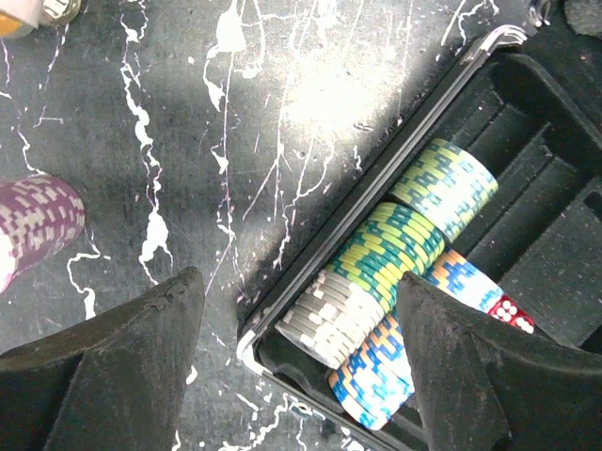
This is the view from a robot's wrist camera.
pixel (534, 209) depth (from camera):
0.231 meters
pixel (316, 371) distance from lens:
0.219 meters
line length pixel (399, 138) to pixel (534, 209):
0.100 meters
